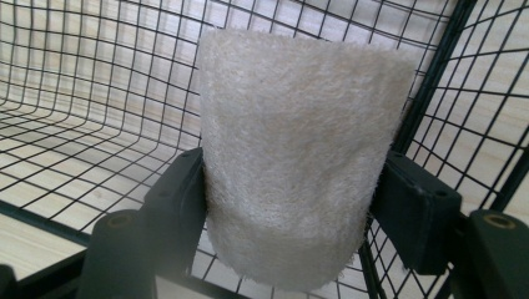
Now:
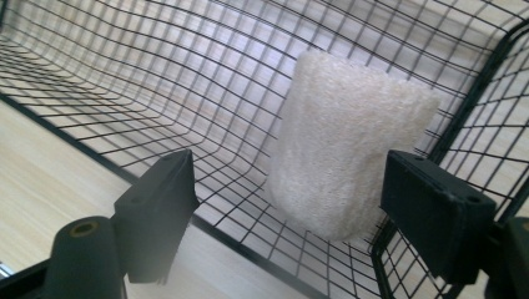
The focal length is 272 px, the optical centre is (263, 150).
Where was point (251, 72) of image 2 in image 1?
[191, 59]
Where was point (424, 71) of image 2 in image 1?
[388, 25]
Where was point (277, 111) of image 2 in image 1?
hidden
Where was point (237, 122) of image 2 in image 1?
[189, 119]
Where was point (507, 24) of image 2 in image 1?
out of view
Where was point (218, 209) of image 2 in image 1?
hidden
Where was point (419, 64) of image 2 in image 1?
[381, 17]
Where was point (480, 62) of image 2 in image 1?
[451, 3]
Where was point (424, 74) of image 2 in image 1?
[388, 28]
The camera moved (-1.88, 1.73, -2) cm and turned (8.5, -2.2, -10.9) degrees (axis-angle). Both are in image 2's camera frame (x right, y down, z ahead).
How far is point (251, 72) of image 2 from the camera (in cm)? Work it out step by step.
Same point in image 1: (191, 59)
Lens distortion: small
Corrected for the turn = (191, 59) rotated by (-8.5, 2.2, 10.9) degrees = (218, 92)
Disparity in x = 218 - 251 = -33 px
Pixels from centre = 218 - 263 = -45 px
Depth = (focal length * move right - pixels from centre * move ahead) / disparity = (272 * (-1.88) - (-45) * (-2)) / (-33) = (-511.36 - 90) / (-33) = -601.36 / (-33) = 18.2 cm
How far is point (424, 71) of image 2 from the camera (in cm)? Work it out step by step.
Same point in image 1: (388, 25)
Lens distortion: small
Corrected for the turn = (388, 25) rotated by (-8.5, 2.2, 10.9) degrees = (412, 94)
Disparity in y = 94 - 71 = 23 px
Pixels from centre = 94 - 150 = -56 px
Depth = (focal length * move down - pixels from centre * move ahead) / disparity = (272 * 1.73 - (-56) * (-2)) / 23 = (470.56 - 112) / 23 = 358.56 / 23 = 15.6 cm
